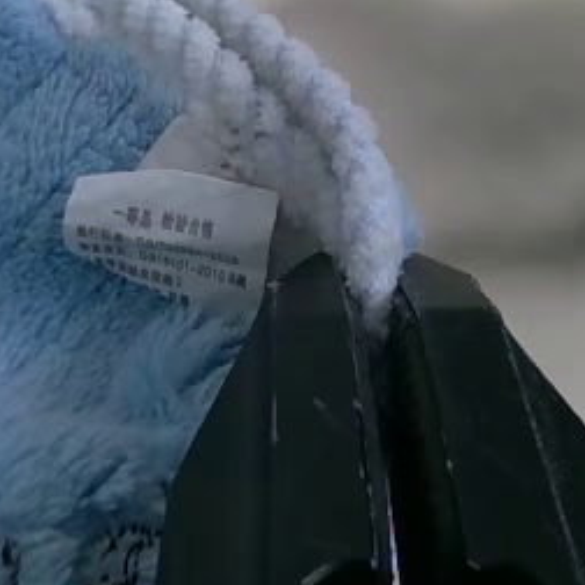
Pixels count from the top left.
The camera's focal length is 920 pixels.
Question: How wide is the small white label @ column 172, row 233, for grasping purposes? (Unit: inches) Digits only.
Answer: 0.6

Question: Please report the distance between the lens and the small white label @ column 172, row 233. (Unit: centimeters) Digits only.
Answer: 10.9

